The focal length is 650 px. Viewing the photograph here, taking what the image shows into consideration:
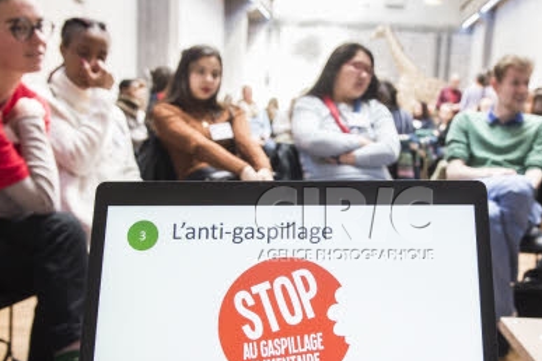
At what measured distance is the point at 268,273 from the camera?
683 mm

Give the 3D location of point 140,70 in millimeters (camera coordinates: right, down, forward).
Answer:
(-1382, -1173, 7284)

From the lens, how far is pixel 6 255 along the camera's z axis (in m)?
1.74

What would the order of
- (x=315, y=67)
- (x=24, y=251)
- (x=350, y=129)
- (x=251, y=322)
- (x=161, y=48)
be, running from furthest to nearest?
(x=315, y=67)
(x=161, y=48)
(x=350, y=129)
(x=24, y=251)
(x=251, y=322)

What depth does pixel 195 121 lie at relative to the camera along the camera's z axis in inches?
108

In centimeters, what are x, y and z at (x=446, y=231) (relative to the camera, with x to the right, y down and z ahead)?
(18, 5, 67)

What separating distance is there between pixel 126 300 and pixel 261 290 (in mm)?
137

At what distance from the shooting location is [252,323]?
0.66 metres

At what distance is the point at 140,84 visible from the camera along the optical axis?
215 inches

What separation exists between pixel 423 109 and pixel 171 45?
3.37 meters

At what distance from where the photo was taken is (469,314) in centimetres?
64

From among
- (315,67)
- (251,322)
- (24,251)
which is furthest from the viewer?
(315,67)

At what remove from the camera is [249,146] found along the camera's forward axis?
111 inches

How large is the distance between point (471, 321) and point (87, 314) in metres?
0.39

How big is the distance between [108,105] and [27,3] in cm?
46

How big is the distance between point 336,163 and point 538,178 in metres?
0.90

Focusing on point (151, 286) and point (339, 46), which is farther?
point (339, 46)

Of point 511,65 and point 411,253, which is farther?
point 511,65

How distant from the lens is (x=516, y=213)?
258cm

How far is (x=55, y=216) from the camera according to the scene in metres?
1.80

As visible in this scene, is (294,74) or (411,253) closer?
(411,253)

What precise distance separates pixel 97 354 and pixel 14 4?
149cm

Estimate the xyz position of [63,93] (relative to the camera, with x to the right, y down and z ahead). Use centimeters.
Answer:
(-67, -28, 225)
